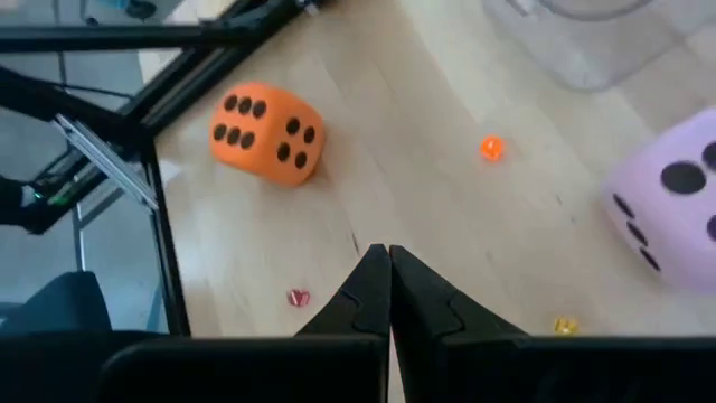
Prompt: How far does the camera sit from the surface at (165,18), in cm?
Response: 55.4 cm

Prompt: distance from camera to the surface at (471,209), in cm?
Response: 29.5 cm

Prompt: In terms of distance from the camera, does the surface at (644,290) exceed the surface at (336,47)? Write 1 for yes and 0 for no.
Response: 0

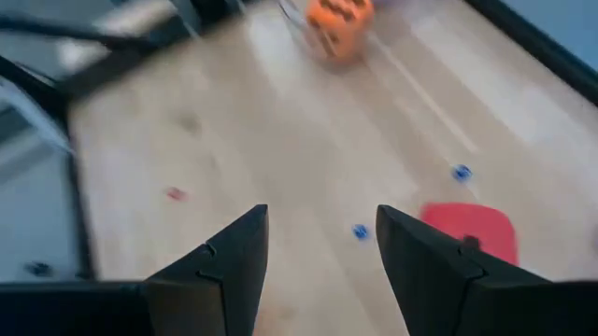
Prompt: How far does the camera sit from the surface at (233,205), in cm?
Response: 44.6 cm

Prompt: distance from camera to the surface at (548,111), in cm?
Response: 39.3 cm

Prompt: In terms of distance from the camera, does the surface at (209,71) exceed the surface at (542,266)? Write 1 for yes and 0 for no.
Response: 1

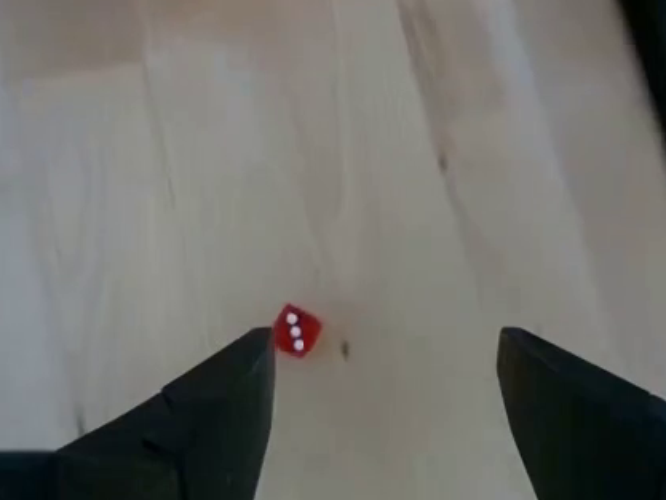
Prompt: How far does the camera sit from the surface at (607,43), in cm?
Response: 24.4 cm

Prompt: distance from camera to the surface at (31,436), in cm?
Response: 17.5 cm

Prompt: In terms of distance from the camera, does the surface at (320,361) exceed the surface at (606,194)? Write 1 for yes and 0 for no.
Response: 0

